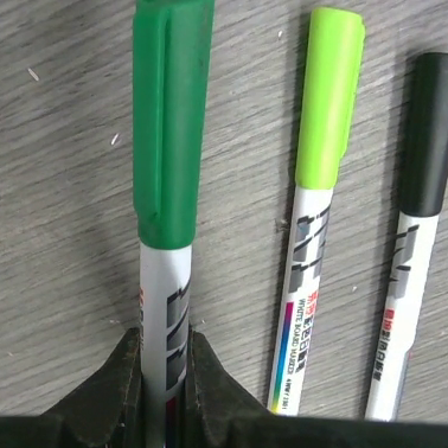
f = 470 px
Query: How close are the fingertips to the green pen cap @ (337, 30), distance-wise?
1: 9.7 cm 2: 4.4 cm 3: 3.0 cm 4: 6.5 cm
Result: 1: 9.7 cm
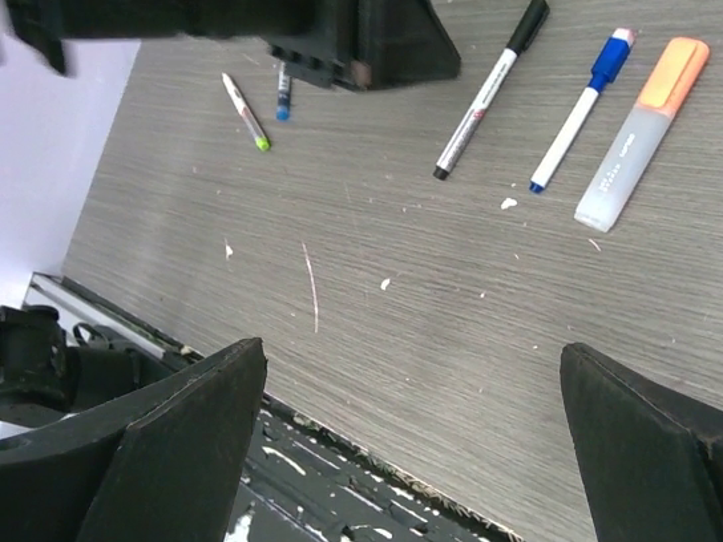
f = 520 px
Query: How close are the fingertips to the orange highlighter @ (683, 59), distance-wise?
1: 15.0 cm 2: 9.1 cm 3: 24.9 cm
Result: 3: 24.9 cm
